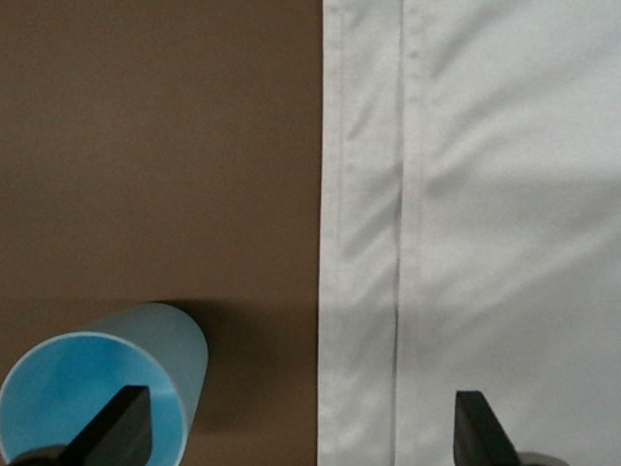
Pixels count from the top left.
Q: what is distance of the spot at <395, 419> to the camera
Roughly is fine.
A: 29 cm
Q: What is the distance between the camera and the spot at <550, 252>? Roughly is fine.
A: 27 cm
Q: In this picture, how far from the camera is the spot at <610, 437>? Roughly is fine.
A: 29 cm
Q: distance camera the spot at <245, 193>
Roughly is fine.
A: 28 cm
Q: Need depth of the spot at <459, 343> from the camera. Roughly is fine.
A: 28 cm
